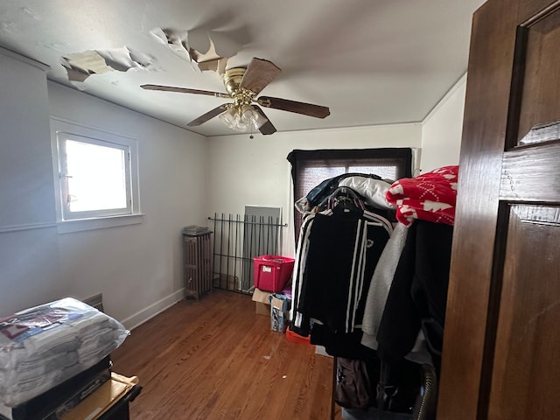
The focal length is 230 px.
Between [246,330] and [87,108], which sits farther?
[246,330]

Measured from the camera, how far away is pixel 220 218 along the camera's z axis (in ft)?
11.8

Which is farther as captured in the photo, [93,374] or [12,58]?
[12,58]

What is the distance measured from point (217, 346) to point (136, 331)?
0.93 meters

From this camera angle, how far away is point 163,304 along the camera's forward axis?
2852 millimetres

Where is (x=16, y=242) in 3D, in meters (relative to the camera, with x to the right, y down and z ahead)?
(-1.65, 0.20, 1.43)

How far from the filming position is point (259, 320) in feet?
8.92

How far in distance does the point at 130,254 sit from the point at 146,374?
3.80 feet

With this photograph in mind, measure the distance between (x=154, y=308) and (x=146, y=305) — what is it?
0.11 metres

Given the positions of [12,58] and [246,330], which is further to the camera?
[246,330]

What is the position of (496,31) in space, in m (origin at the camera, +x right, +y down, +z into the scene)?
(0.48, -0.39, 0.51)

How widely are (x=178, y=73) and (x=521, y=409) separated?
2100mm

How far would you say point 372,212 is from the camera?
1.16m

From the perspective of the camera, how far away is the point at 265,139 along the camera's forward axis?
10.7ft

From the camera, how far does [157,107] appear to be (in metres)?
2.29

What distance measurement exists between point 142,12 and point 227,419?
7.70 feet

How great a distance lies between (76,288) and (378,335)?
238 cm

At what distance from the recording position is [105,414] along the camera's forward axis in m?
1.01

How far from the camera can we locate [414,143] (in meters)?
2.65

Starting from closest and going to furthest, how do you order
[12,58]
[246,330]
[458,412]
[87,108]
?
[458,412]
[12,58]
[87,108]
[246,330]

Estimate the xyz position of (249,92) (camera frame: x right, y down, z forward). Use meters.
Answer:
(-0.19, -0.75, 1.46)

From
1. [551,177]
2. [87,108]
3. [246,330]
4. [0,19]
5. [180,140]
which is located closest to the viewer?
[551,177]

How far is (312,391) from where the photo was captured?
1.77 meters
